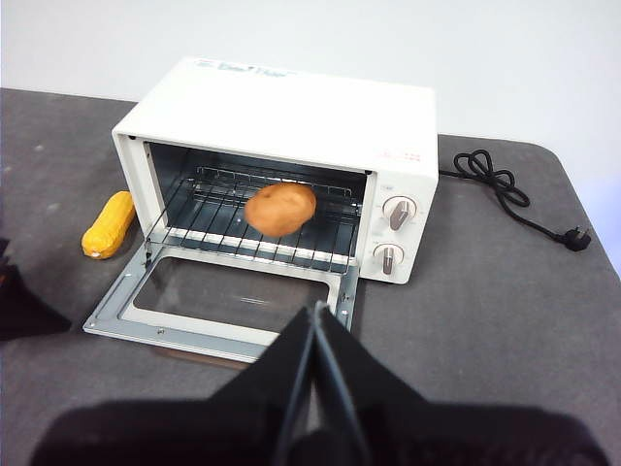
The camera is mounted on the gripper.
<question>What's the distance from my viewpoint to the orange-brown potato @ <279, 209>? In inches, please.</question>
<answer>20.2 inches</answer>
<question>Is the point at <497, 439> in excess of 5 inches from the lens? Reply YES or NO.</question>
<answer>NO</answer>
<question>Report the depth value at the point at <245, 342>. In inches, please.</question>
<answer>20.2 inches</answer>
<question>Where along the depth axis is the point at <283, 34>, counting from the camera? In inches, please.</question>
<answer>30.9 inches</answer>
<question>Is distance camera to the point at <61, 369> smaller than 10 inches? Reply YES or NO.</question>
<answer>NO</answer>
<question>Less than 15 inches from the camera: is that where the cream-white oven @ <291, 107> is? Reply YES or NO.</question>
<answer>NO</answer>
